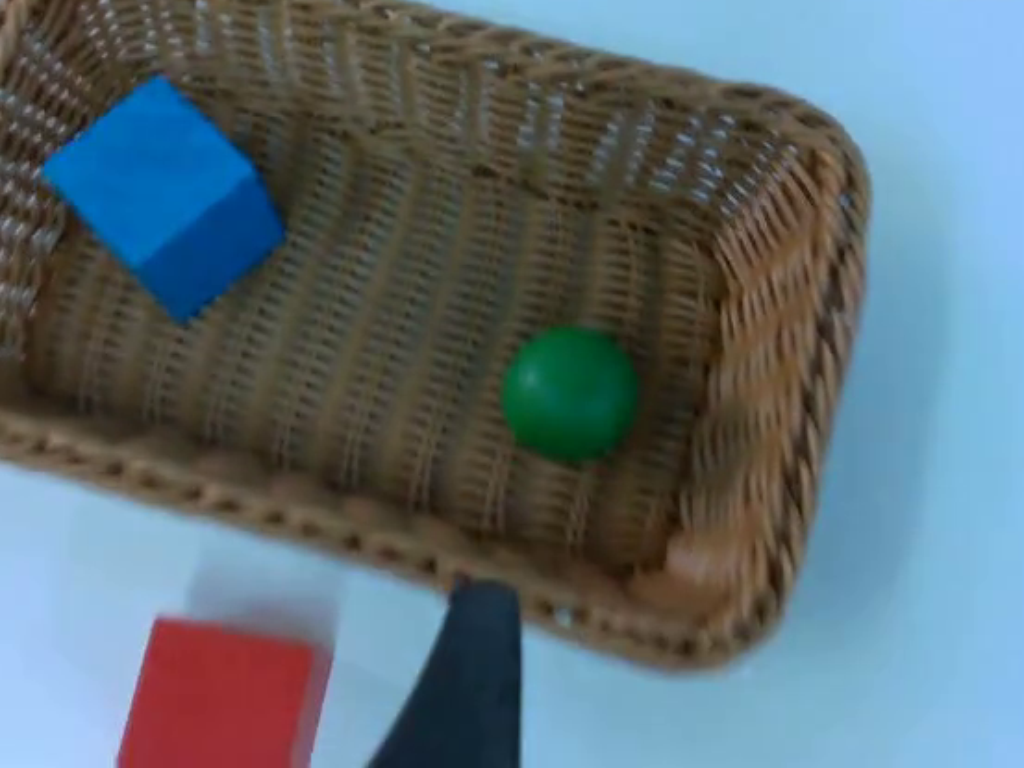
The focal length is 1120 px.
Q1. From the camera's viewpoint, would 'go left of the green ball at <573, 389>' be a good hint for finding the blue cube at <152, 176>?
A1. yes

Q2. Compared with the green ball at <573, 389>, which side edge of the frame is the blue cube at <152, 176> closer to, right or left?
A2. left

